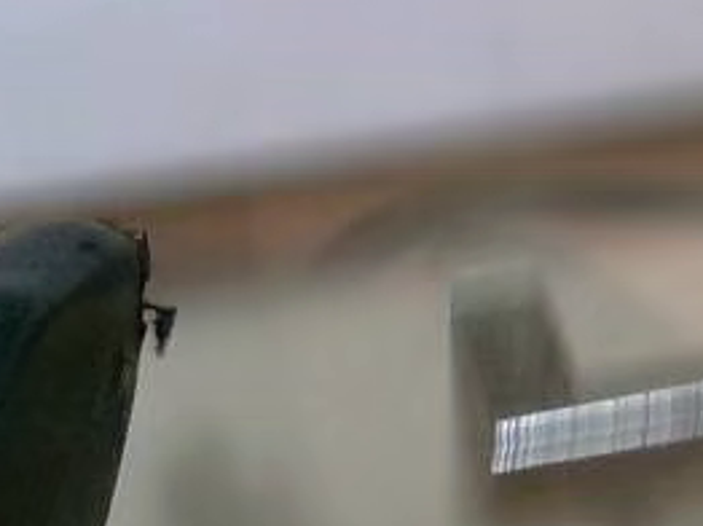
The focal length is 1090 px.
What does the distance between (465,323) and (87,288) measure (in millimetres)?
82

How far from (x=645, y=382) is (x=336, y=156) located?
0.225 ft

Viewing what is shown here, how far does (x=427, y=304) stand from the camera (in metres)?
0.158

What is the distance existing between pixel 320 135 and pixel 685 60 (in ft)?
0.147

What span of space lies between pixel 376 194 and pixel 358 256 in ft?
0.040

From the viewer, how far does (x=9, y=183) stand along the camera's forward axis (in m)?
0.127

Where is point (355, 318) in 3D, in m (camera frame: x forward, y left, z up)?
(0.158, -0.001, -0.008)

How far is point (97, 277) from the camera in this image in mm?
91

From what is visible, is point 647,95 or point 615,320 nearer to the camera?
point 647,95

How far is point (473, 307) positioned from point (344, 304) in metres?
0.019

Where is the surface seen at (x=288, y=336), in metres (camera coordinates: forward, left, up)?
(0.159, 0.009, -0.010)

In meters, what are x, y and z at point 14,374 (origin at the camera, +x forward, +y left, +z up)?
(0.072, 0.021, -0.007)

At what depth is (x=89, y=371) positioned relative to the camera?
0.292 feet

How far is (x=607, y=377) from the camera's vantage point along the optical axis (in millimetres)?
169

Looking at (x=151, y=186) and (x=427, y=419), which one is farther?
(x=427, y=419)

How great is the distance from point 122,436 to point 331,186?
0.046 metres

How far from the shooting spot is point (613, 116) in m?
0.134

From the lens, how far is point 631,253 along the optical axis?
155 mm

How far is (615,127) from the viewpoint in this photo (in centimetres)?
13.6

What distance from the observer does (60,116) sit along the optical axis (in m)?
0.121
